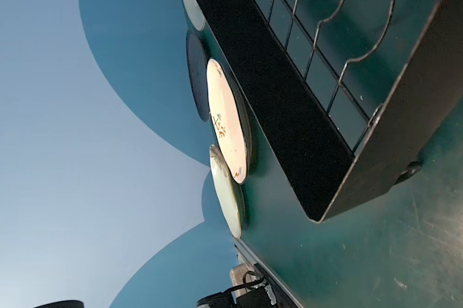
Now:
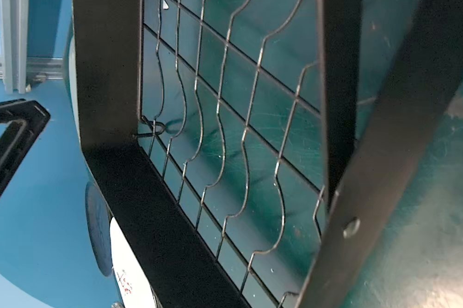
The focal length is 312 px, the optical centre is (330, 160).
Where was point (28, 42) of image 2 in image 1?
out of view
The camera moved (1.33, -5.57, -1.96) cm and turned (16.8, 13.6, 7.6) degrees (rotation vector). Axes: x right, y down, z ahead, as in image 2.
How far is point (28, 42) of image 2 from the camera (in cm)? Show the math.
Same point in image 1: out of view, so can't triangulate
Depth ≈ 56.9 cm
